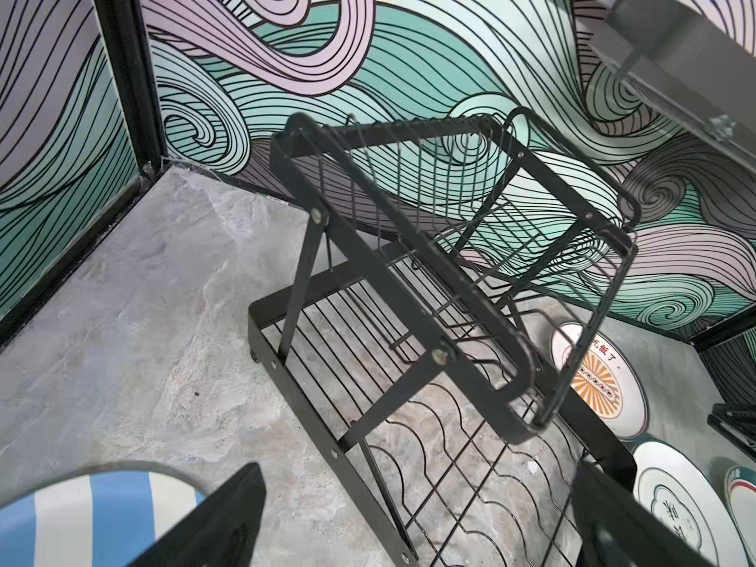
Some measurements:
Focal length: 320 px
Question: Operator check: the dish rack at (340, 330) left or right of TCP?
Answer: left

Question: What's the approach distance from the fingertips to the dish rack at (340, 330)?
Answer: roughly 27.3 centimeters

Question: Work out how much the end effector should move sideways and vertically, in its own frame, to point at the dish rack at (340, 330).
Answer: 9.7 centimeters left / 13.5 centimeters down

